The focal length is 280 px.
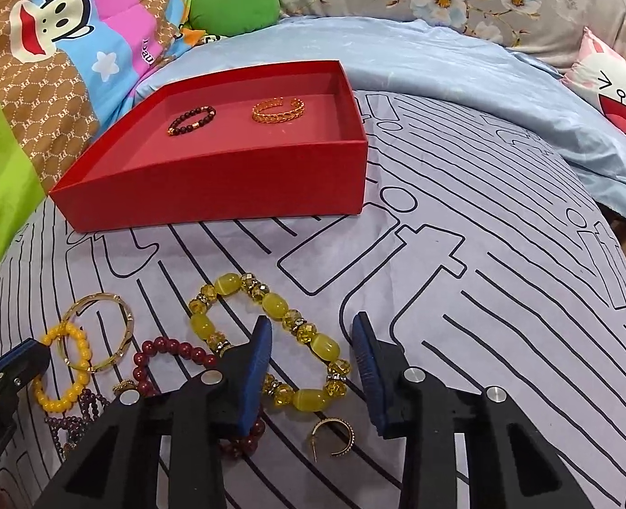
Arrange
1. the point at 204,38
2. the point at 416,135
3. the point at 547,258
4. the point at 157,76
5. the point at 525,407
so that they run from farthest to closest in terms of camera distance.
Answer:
the point at 204,38 → the point at 157,76 → the point at 416,135 → the point at 547,258 → the point at 525,407

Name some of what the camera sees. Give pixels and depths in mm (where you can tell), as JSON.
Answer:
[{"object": "yellow round-bead bracelet", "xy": [81, 358]}, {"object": "gold chain bangle", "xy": [280, 110]}, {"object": "small gold hoop", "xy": [334, 437]}, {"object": "dark red bead bracelet", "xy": [166, 354]}, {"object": "red open box", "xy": [221, 186], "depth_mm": 151}, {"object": "yellow cat-eye bracelet", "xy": [275, 308]}]

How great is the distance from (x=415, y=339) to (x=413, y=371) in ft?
0.160

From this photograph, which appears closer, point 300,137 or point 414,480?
point 414,480

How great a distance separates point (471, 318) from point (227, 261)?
5.34 inches

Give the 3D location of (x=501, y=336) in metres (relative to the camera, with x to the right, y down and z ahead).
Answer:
(0.096, 0.041, 0.114)

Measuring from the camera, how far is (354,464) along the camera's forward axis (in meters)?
0.088

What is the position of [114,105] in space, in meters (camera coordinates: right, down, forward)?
(-0.342, -0.258, 0.339)

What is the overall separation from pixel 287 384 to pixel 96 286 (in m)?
0.144

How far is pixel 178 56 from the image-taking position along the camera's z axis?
51.9cm

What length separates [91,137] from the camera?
0.308m

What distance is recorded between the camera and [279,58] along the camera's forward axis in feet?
1.168

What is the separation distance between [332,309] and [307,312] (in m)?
0.012

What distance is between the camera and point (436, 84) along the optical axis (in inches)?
11.81

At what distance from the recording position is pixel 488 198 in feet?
0.591

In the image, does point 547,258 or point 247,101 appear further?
point 247,101

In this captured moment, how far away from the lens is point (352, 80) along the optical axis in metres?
0.323

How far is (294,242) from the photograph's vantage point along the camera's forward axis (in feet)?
0.526
